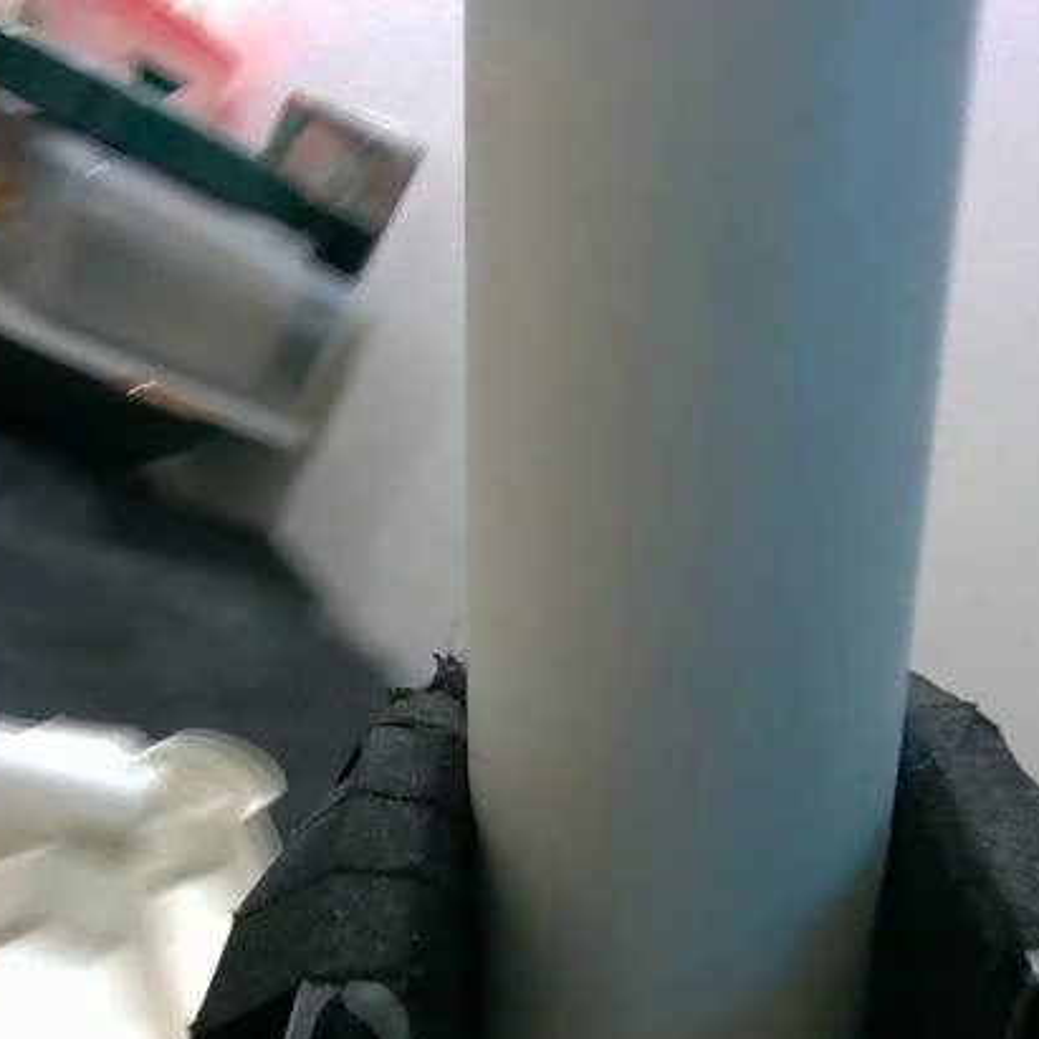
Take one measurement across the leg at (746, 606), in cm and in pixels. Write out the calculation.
Real size: about 2.9 cm
Endpoints: (468, 606), (911, 606)
Apparent size = 911 - 468 = 443 px
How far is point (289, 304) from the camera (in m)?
0.908
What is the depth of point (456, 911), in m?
0.070
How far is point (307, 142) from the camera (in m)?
1.047
